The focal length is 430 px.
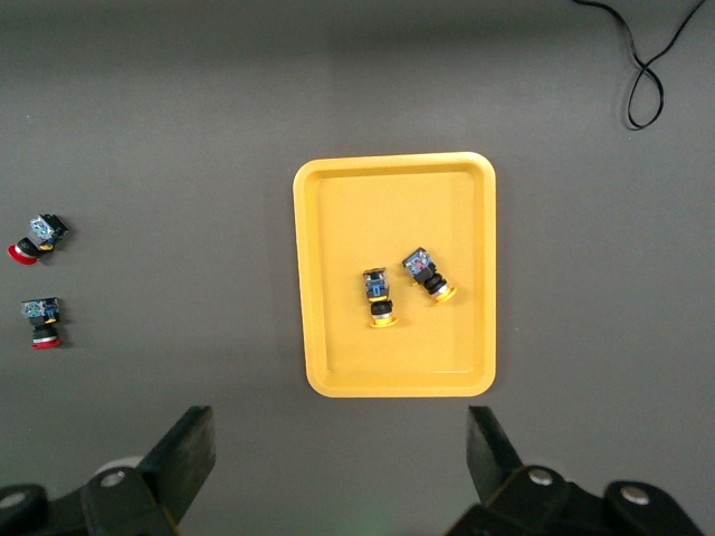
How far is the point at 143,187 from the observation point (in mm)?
633

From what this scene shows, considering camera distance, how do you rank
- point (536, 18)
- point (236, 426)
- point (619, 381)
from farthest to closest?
1. point (236, 426)
2. point (619, 381)
3. point (536, 18)

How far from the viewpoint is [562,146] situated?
567 millimetres

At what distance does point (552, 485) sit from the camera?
3.98 inches

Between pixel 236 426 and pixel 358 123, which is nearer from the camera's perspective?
pixel 358 123

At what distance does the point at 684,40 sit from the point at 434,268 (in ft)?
1.372

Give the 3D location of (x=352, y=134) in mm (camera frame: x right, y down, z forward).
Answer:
(-11, -185, 591)

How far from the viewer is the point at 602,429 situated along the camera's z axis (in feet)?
2.036

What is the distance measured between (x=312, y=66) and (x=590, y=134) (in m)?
0.380

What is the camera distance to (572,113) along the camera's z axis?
559 millimetres

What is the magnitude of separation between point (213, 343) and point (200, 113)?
33.8 cm

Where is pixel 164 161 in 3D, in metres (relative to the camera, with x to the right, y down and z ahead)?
(-0.284, -0.157, 0.623)

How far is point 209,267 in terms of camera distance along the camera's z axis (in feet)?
2.106

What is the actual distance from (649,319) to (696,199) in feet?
0.556

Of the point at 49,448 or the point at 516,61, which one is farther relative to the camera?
the point at 49,448

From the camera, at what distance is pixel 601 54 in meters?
0.545

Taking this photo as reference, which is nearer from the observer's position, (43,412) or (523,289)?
(523,289)

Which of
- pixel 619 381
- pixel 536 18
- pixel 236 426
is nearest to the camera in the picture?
pixel 536 18

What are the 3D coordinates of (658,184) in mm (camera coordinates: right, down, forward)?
(391, -112, 562)

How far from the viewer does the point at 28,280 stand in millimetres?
675

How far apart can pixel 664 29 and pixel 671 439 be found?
552 mm

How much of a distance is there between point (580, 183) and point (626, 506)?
22.01 inches

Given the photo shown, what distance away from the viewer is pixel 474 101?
0.569m
